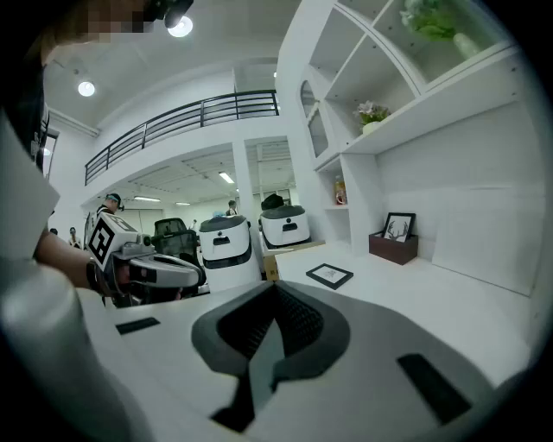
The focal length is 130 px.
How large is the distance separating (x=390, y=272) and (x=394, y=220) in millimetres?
286

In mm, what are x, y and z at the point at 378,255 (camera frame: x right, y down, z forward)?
(478, 180, 516)

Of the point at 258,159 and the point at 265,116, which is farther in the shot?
the point at 258,159

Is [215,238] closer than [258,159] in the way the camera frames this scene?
Yes

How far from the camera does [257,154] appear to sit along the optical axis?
3.116 m

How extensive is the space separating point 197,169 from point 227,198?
1.432 m

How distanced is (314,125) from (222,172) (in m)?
3.348

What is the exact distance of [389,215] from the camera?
1.826 ft

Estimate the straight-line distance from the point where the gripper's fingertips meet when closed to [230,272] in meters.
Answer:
1.336

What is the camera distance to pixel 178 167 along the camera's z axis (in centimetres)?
266.4

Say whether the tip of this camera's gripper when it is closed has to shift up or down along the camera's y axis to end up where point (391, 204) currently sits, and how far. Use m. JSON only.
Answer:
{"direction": "up", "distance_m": 0.120}

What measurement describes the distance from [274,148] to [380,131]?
9.980ft

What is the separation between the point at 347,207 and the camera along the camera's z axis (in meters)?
0.572

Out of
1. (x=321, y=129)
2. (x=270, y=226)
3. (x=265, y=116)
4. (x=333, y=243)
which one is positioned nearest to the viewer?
(x=321, y=129)

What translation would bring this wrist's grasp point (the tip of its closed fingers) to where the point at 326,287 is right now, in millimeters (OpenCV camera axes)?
(175, 186, 293)

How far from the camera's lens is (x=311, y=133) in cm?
74.1

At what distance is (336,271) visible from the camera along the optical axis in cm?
47.7

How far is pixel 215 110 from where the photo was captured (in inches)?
84.38

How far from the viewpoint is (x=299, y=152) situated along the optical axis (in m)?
1.722

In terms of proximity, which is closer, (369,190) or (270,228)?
(369,190)

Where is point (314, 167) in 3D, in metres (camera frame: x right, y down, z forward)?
(0.243, -0.318, 0.793)

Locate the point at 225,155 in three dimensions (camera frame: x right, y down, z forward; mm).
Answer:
(-1247, -1476, 2843)

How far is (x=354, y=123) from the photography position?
53.3cm

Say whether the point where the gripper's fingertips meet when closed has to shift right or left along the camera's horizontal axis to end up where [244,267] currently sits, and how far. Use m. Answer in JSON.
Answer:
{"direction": "left", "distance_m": 0.326}

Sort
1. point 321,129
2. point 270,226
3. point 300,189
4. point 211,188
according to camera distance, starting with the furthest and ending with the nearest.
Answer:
point 211,188, point 300,189, point 270,226, point 321,129

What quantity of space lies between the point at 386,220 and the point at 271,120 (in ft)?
8.124

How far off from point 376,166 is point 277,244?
3.681 ft
